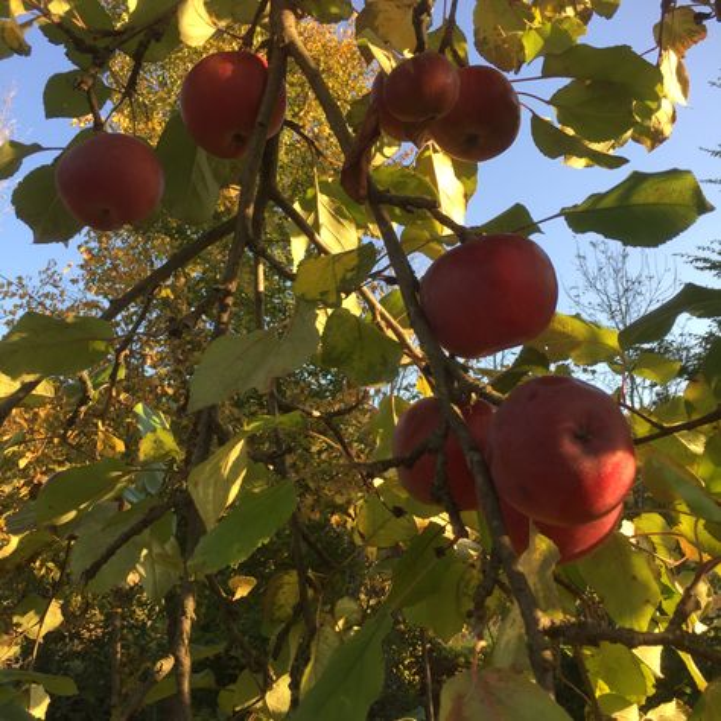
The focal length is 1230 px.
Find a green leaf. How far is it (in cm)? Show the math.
Position in the image: (642, 209)
Edges: (566, 221), (705, 198)
Span in the image = √((705 - 566)² + (221 - 198)²) = 141 px
True span ≈ 7.7 cm
Depth = focal length × true span / span in the image = 1230 × 7.7 / 141 = 67.2 cm
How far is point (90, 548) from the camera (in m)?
0.797
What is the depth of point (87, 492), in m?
0.823
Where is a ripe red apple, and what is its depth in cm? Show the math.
Position in the image: (560, 451)
Edges: (511, 391), (609, 511)
Span in the image = √((609 - 511)² + (511 - 391)²) = 155 px
True span ≈ 7.0 cm
Depth = focal length × true span / span in the image = 1230 × 7.0 / 155 = 55.5 cm
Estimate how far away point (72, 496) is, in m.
0.818
